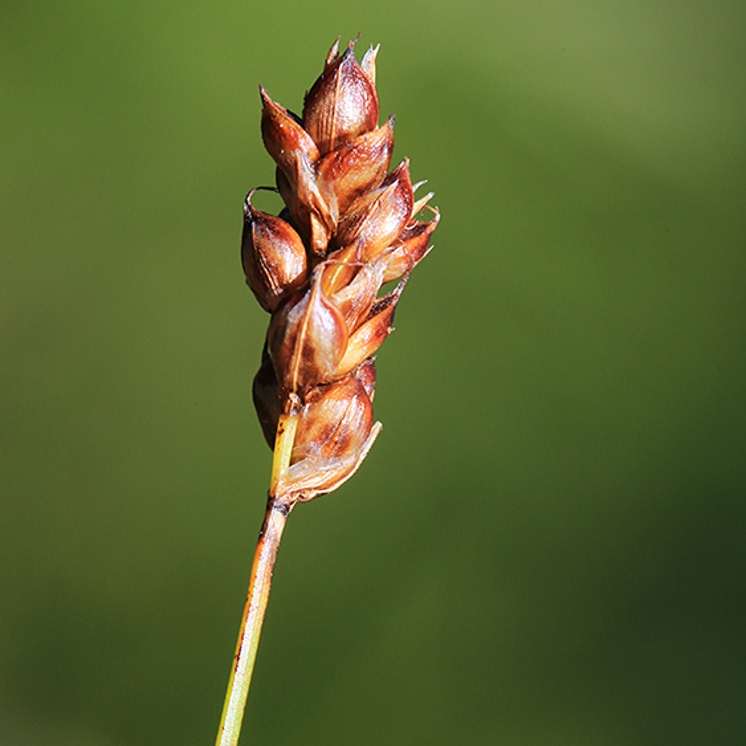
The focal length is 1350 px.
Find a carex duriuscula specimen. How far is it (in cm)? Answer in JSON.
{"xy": [329, 268], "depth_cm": 4.0}
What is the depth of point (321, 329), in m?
0.039
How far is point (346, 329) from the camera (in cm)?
4.0
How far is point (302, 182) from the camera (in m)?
0.041
